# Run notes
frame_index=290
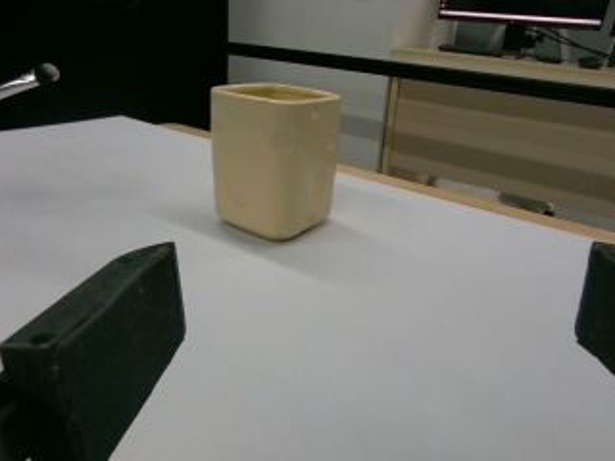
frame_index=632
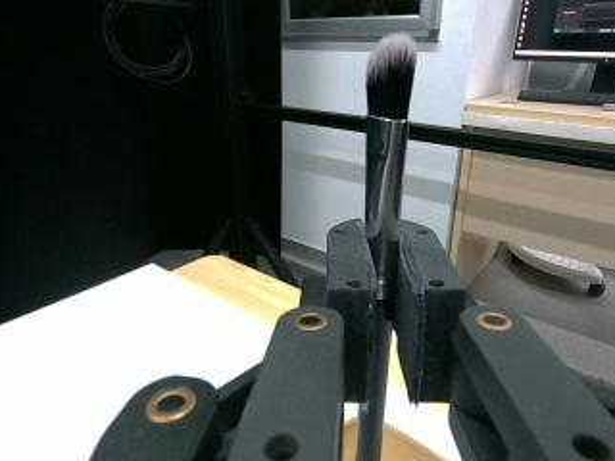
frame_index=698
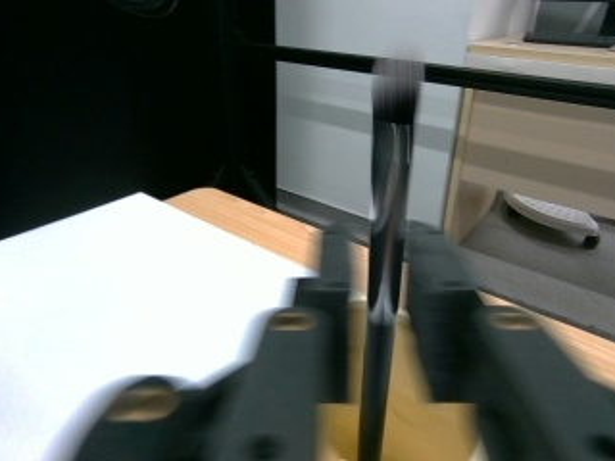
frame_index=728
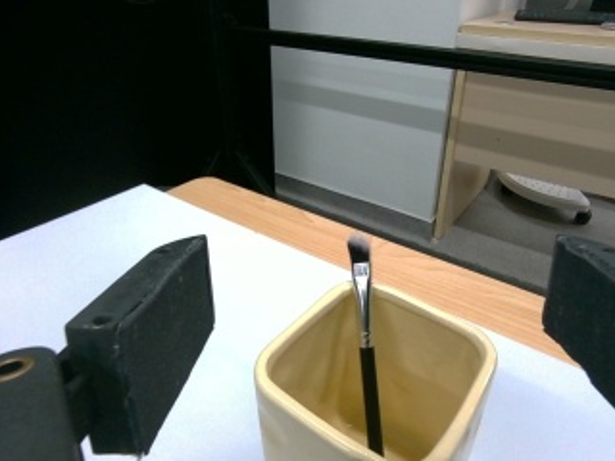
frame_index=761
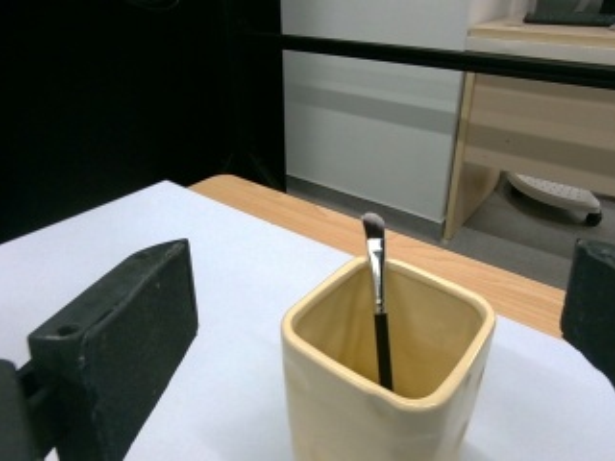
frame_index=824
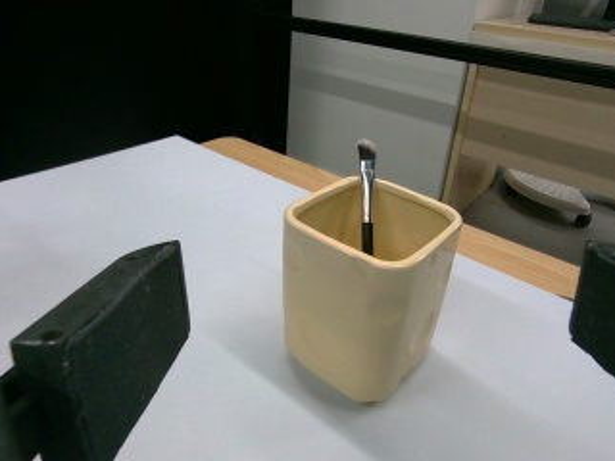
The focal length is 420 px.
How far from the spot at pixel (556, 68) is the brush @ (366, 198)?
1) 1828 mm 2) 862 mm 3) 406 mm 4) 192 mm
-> 2) 862 mm
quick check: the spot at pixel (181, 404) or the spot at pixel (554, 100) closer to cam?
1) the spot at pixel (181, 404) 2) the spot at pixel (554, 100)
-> 1) the spot at pixel (181, 404)
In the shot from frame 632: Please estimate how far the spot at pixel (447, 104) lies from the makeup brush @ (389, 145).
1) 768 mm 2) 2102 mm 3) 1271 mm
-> 3) 1271 mm
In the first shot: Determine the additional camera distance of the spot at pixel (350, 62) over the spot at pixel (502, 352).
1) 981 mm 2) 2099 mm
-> 1) 981 mm
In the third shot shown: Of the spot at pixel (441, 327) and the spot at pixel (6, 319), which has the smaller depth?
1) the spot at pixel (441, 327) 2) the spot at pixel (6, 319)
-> 1) the spot at pixel (441, 327)
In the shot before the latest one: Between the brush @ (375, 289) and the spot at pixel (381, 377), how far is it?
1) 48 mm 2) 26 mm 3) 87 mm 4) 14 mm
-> 1) 48 mm
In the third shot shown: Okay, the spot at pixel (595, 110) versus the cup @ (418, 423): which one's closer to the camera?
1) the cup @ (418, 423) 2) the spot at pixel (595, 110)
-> 1) the cup @ (418, 423)
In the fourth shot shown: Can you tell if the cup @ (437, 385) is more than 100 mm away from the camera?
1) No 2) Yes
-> 2) Yes
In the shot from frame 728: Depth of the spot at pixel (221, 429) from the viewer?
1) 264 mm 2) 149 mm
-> 1) 264 mm
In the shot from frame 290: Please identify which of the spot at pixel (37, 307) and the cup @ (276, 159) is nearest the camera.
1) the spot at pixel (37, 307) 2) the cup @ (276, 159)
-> 1) the spot at pixel (37, 307)
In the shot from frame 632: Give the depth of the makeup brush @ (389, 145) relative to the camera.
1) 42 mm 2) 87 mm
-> 2) 87 mm
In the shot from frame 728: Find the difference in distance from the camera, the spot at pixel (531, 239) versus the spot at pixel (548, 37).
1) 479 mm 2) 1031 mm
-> 1) 479 mm
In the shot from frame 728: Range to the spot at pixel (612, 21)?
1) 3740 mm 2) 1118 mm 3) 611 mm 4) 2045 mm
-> 2) 1118 mm
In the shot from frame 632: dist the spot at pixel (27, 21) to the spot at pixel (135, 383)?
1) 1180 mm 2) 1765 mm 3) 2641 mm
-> 1) 1180 mm
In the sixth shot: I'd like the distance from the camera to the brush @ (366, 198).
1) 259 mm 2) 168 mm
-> 1) 259 mm
